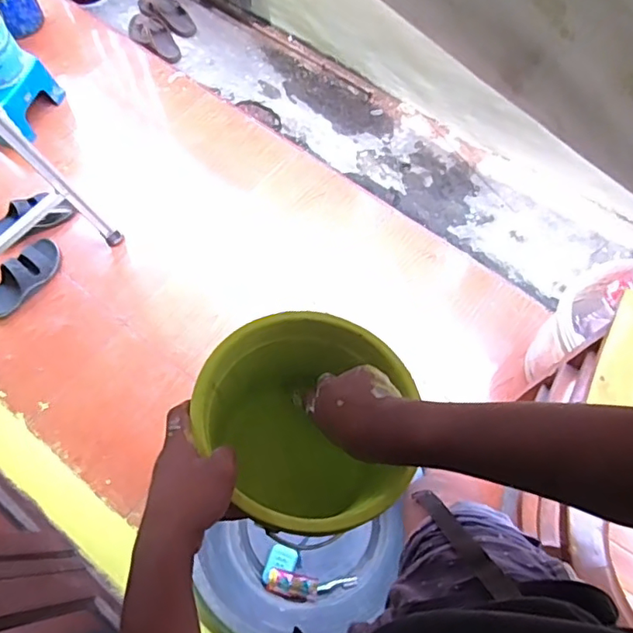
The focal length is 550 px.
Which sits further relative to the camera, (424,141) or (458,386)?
(424,141)

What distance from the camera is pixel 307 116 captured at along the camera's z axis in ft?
7.000

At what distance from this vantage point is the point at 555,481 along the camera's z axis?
1.279 ft

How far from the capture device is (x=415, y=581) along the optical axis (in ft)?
1.966

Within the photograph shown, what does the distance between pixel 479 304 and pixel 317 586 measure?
961mm

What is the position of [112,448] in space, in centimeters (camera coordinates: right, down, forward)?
(-59.7, 38.8, 158.5)

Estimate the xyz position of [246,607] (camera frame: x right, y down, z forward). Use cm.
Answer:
(-16.0, 66.4, 121.9)

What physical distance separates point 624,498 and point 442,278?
4.756 ft

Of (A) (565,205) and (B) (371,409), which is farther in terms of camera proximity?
(A) (565,205)

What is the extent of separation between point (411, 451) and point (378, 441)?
3.3 centimetres

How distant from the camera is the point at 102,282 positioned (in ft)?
5.771

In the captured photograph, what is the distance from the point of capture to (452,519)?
657mm

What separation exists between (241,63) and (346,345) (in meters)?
2.034

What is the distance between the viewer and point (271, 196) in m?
2.022

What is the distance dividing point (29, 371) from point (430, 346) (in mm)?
1245

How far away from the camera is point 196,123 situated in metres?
2.162

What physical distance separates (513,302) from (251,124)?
43.29 inches

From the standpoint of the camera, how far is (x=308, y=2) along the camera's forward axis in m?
2.132

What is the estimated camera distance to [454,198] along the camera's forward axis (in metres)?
1.930

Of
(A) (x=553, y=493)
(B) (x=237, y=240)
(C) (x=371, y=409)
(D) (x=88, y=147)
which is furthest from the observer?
(D) (x=88, y=147)

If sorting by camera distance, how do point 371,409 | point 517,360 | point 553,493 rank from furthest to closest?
1. point 517,360
2. point 371,409
3. point 553,493

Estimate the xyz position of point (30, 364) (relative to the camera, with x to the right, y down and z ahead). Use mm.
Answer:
(-870, 146, 1662)

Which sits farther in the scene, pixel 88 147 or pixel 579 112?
pixel 88 147
